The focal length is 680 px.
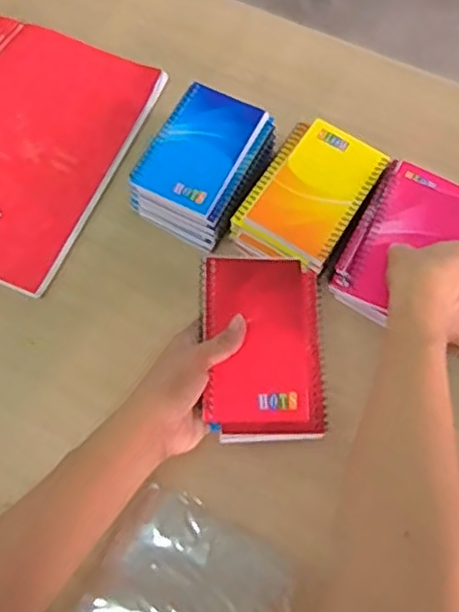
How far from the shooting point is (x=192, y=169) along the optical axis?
0.633 metres

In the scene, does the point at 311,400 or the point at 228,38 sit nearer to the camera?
the point at 311,400

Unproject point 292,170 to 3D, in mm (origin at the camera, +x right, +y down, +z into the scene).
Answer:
(59, -128, 622)

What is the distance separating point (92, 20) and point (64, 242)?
1.043ft

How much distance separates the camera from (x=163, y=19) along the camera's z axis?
2.425ft

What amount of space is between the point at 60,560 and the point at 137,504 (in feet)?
0.446

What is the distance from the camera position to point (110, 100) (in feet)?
2.282

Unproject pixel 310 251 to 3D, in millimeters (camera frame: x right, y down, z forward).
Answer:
(72, -49, 597)

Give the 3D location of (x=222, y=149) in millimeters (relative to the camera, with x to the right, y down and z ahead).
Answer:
(-7, -151, 638)

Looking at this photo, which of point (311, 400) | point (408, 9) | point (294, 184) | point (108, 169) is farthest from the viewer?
point (408, 9)

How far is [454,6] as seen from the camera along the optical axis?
7.001 feet

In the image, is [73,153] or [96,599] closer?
[96,599]

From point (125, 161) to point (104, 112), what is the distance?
0.058 m

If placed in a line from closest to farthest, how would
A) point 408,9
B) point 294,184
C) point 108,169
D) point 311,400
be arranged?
point 311,400, point 294,184, point 108,169, point 408,9

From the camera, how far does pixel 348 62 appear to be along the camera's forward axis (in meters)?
0.745

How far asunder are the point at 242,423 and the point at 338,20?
7.173 ft

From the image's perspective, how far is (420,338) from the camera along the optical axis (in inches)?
17.10

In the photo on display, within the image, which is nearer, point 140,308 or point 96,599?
point 96,599

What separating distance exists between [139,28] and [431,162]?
1.206 ft

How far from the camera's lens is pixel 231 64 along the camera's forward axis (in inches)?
28.80

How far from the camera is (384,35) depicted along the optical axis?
2322 millimetres

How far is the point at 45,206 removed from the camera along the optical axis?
66.8 centimetres

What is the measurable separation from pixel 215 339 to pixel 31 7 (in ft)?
1.739
